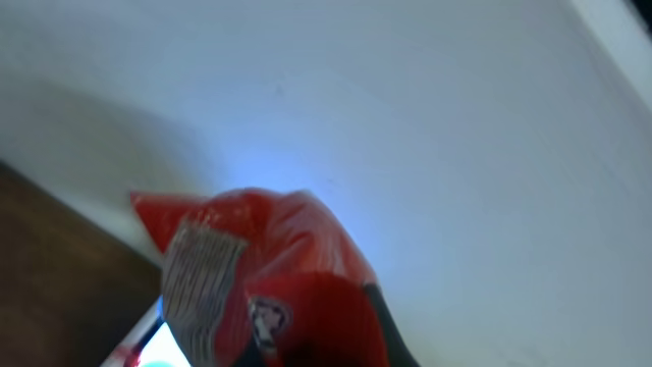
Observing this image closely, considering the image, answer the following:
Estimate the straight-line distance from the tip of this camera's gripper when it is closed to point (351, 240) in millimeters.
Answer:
175

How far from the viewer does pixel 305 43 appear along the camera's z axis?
0.659 ft

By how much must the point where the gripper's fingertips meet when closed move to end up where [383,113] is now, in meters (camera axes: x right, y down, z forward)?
(0.039, -0.079, 0.119)

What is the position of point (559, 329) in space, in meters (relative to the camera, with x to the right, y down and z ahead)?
(0.202, 0.126, 0.278)

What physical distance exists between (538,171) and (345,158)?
4.98 inches

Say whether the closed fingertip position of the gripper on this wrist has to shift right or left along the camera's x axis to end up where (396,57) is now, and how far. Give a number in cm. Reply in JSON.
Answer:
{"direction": "right", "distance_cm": 4.4}

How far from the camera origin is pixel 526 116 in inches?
7.84

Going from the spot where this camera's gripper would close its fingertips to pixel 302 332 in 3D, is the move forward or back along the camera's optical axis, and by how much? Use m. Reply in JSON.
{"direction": "back", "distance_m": 0.026}

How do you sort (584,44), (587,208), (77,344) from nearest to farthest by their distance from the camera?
(584,44) → (587,208) → (77,344)

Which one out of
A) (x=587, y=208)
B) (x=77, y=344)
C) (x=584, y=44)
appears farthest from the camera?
(x=77, y=344)

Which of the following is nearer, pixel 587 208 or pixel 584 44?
pixel 584 44

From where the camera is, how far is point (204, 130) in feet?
0.799

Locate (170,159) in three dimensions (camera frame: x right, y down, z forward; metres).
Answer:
(-0.121, -0.018, 0.261)

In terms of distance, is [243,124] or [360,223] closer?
[243,124]

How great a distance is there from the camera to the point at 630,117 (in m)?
0.189

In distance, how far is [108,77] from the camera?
23.6 cm

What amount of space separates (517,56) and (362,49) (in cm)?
8.7

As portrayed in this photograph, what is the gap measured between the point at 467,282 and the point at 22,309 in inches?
13.57

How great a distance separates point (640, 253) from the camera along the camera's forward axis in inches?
9.04

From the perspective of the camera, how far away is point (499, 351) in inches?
12.04

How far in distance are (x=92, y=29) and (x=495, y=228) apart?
314 mm

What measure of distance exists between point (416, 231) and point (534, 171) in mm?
90

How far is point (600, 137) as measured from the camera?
197 millimetres

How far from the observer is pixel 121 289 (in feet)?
0.978

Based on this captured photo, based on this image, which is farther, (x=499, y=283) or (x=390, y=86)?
(x=499, y=283)

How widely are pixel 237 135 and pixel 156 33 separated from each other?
0.083 metres

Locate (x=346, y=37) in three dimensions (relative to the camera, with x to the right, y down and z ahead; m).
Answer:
(0.014, -0.086, 0.195)
